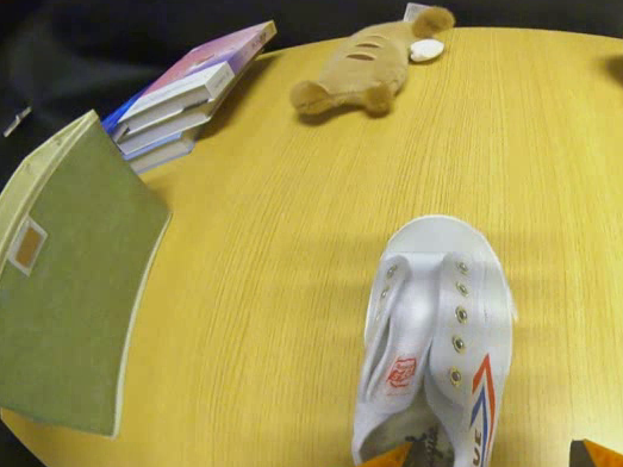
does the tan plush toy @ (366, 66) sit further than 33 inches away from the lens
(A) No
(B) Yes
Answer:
A
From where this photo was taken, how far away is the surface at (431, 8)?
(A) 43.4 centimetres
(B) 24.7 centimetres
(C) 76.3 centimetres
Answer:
A
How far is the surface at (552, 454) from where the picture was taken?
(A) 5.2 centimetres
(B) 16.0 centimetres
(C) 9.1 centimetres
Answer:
B
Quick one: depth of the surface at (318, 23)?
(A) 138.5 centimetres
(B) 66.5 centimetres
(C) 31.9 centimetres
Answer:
B
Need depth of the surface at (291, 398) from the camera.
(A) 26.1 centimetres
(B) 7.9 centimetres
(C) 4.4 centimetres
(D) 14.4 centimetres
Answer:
A
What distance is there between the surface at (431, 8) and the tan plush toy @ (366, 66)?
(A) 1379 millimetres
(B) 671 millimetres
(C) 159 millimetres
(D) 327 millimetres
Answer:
C
